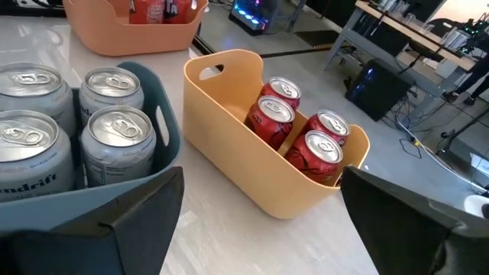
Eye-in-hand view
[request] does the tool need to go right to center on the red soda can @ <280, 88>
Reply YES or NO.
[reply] YES.
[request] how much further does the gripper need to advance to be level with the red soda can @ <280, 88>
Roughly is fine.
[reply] The red soda can @ <280, 88> is 12 in ahead.
